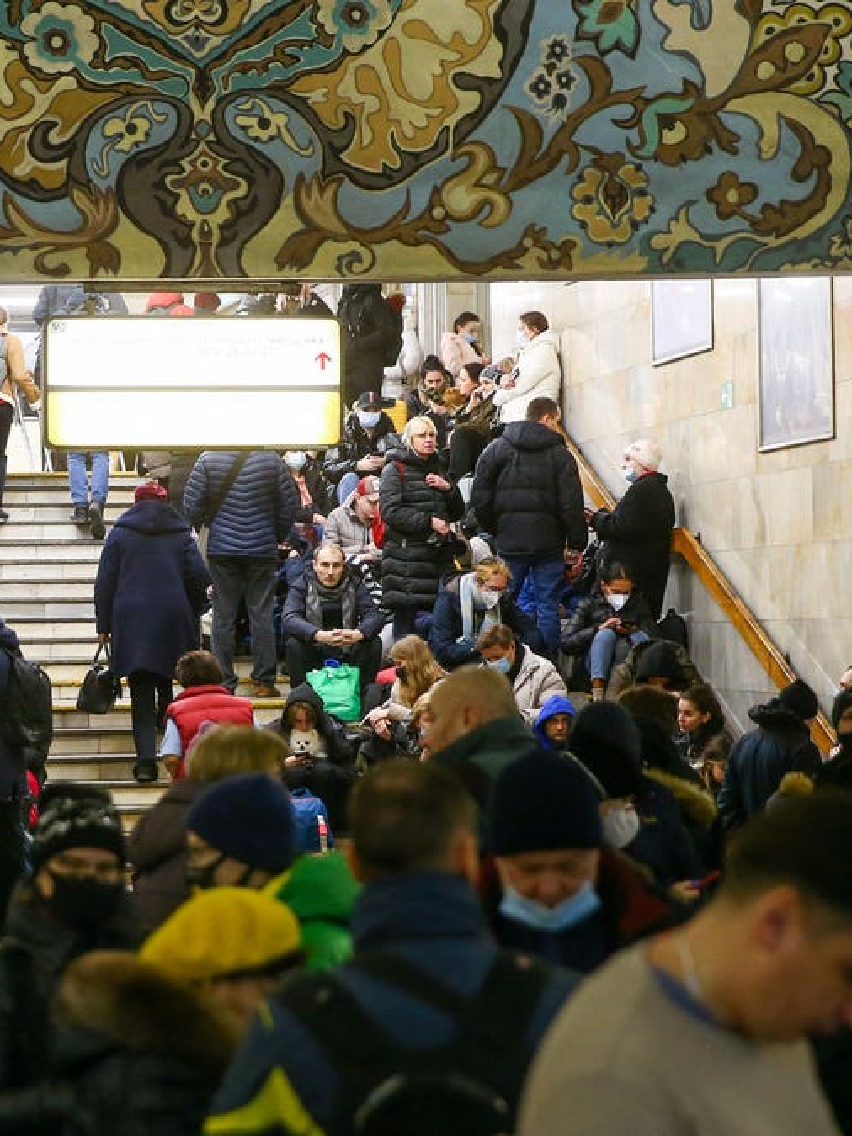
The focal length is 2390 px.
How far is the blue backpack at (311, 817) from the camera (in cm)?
1041.4
